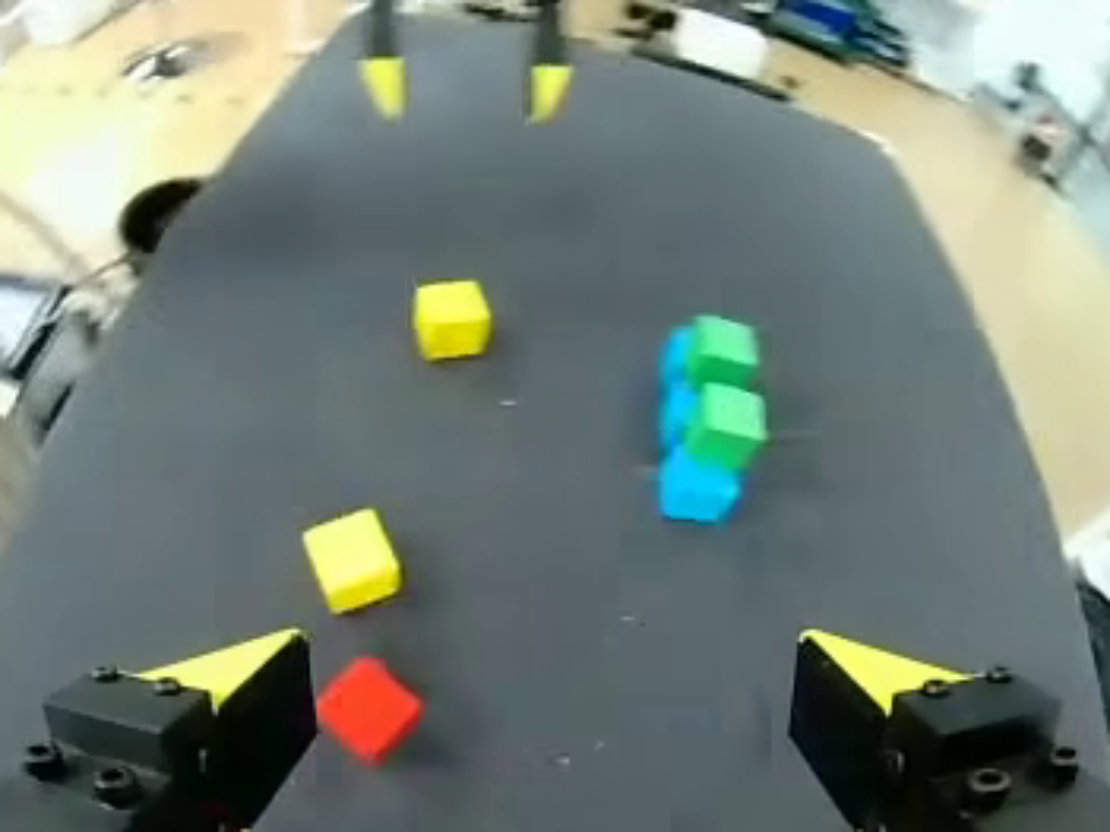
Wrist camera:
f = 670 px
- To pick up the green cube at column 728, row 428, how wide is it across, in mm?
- about 39 mm
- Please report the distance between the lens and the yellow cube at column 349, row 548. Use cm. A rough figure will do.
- about 26 cm
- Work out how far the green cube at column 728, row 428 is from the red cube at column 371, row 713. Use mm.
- about 204 mm
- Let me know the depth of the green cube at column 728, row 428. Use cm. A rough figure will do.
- about 32 cm
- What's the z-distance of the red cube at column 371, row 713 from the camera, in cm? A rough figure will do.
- about 22 cm
